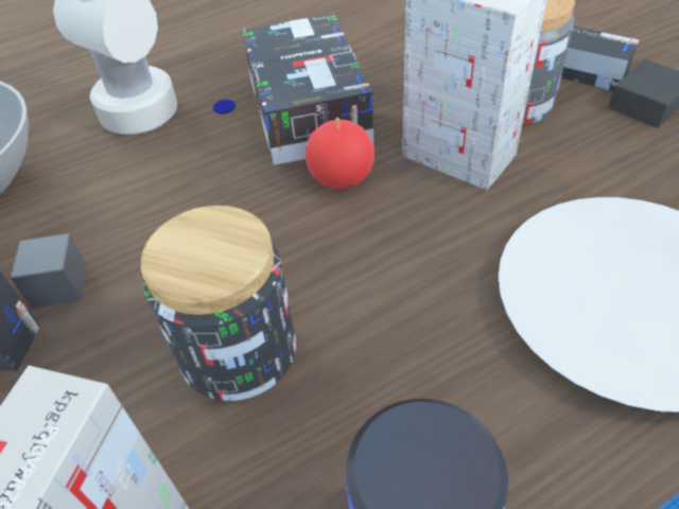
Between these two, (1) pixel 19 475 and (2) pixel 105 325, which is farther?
(2) pixel 105 325

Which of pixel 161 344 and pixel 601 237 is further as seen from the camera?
pixel 601 237

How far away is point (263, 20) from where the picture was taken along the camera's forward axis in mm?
797

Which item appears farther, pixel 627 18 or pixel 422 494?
pixel 627 18

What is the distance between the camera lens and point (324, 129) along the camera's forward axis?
1.786 feet

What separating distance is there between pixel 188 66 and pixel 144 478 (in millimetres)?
548

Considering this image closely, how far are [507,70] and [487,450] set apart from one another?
0.991 feet

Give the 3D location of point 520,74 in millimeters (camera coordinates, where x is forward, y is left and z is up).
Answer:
(502, -146, 145)

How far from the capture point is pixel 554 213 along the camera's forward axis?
0.52m

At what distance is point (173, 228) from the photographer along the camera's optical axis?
1.276 feet

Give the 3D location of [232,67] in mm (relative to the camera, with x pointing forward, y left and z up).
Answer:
(726, 125, 219)

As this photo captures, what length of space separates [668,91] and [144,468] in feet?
1.88

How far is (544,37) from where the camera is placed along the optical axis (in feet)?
1.80

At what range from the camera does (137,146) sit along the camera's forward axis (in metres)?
0.64

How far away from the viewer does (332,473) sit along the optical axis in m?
0.40

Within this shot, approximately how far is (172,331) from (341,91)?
11.57 inches

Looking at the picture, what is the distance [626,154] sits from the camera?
584mm
